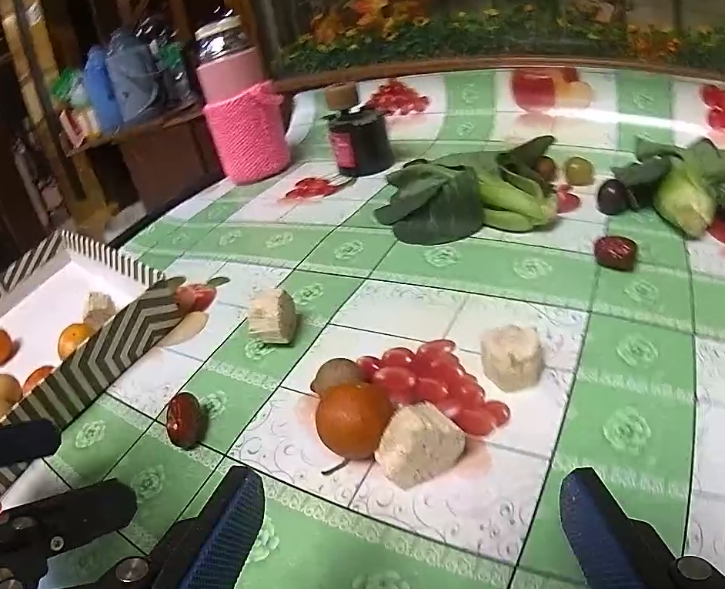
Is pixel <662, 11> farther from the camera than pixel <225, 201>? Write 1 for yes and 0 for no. 1
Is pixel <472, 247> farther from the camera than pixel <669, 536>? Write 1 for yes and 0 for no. 1
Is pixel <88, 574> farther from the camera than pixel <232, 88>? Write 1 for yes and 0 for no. 0
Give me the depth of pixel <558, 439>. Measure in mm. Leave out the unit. 170
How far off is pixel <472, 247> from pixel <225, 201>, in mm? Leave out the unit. 290
